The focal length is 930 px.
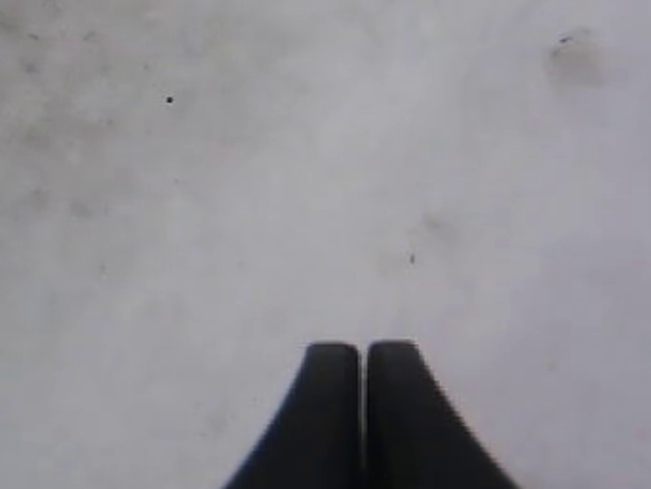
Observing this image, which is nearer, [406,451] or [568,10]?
[406,451]

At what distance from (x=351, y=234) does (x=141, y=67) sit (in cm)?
8.0

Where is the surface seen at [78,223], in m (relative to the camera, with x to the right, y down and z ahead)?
(-0.063, -0.006, 0.242)

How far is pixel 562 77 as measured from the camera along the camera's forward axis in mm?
244

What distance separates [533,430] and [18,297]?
0.415 feet

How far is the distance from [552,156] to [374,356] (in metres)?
0.136

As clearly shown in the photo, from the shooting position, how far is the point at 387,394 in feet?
0.336

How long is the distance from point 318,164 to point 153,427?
0.075m

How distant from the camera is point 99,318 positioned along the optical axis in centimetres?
23.0

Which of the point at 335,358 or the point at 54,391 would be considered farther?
the point at 54,391

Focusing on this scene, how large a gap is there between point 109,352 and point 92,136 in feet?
0.202

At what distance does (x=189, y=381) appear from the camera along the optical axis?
0.724 ft

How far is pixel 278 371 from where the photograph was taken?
21.9 cm

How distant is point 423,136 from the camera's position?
241mm

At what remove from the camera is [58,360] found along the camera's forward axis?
0.226 metres

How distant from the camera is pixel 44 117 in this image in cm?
25.7

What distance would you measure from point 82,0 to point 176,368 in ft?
0.387

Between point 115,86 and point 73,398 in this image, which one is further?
point 115,86

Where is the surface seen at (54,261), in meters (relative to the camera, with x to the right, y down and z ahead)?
(-0.068, 0.004, 0.238)

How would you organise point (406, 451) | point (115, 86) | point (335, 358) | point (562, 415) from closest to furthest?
point (406, 451) → point (335, 358) → point (562, 415) → point (115, 86)

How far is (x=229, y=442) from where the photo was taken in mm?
214

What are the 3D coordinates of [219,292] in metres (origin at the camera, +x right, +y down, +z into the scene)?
(-0.026, 0.011, 0.229)

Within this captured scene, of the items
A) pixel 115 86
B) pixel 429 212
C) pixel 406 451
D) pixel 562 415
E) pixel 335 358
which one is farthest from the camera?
pixel 115 86
